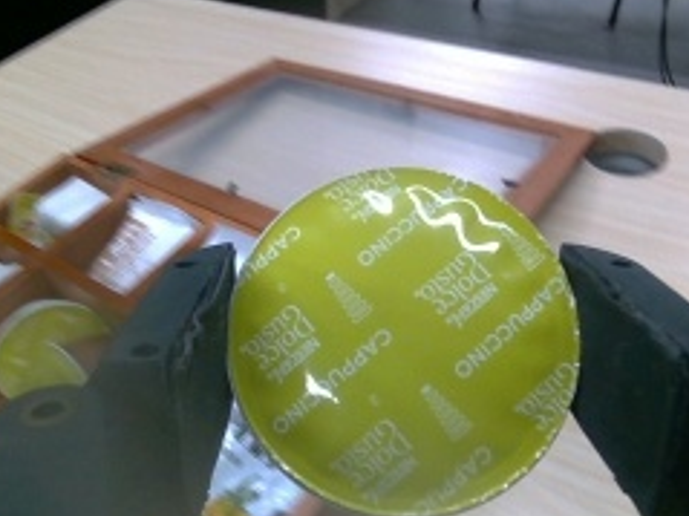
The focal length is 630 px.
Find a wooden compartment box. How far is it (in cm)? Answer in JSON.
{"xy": [511, 151], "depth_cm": 38.7}
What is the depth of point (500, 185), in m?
0.355
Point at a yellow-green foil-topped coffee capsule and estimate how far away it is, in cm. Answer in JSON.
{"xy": [405, 341], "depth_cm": 8.4}
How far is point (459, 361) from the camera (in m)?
0.083
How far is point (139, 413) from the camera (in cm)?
6.9
